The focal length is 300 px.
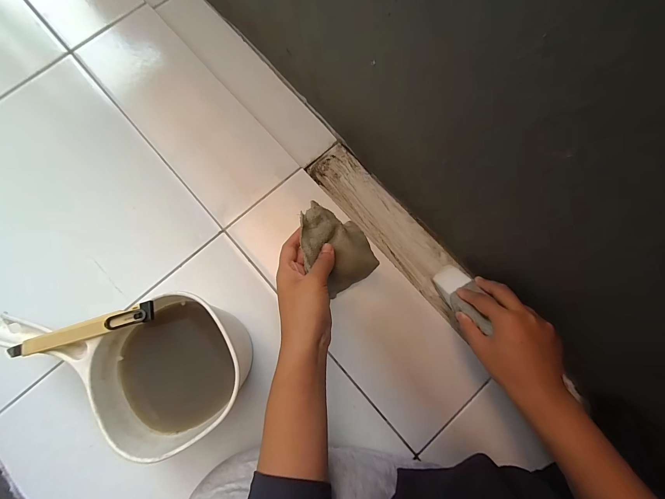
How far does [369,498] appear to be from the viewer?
11.71 inches

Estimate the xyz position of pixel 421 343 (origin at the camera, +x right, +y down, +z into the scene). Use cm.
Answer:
(13.1, 13.9, 44.9)

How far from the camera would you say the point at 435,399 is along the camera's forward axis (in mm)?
421

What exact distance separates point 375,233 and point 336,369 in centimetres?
20.3

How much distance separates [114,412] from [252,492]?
168mm

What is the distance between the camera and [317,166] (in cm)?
47.9

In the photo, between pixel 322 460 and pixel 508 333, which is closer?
pixel 322 460

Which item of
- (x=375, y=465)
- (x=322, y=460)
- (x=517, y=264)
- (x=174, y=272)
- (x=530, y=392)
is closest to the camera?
(x=322, y=460)

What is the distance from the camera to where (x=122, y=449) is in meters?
0.285

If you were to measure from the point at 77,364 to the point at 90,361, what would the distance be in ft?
0.042

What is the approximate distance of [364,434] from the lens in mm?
395

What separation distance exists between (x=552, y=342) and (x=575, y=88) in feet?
0.829

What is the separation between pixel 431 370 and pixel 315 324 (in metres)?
0.246

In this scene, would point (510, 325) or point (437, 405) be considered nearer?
point (510, 325)

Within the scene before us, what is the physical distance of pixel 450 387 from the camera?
0.418 m

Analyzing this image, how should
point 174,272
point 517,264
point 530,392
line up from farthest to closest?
point 174,272
point 517,264
point 530,392

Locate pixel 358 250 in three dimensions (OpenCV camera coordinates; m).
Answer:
(0.029, 0.002, 0.338)

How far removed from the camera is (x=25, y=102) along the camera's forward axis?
0.486 metres

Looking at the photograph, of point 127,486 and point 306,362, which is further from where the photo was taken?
point 127,486

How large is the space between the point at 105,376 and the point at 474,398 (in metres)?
0.439

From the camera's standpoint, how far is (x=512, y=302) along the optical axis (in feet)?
1.099

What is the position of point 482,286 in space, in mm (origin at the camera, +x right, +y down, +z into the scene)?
(187, 46, 378)

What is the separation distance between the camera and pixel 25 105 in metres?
0.486
